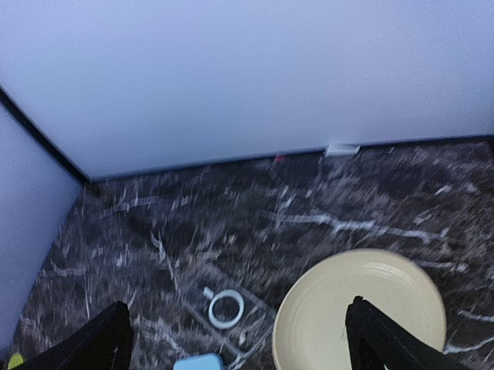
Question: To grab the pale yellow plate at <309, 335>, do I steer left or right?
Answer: right

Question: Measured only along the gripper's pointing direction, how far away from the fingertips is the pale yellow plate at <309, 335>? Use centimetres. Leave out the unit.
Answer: 11.1

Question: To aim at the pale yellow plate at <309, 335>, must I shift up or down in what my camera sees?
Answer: down

